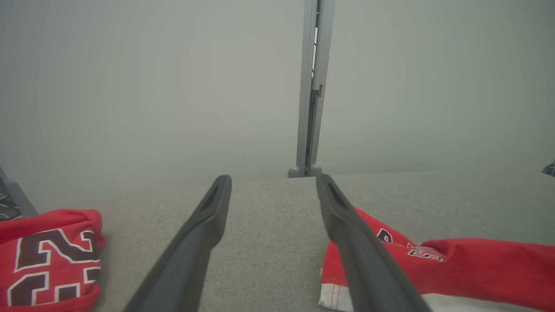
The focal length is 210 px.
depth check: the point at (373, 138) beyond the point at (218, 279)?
yes
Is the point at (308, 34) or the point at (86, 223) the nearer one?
point at (86, 223)
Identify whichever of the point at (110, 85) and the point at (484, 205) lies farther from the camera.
point at (110, 85)
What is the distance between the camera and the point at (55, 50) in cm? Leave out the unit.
49.6
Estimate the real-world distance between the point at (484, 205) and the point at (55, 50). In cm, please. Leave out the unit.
97.8
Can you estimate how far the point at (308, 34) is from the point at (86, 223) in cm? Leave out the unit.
58.5
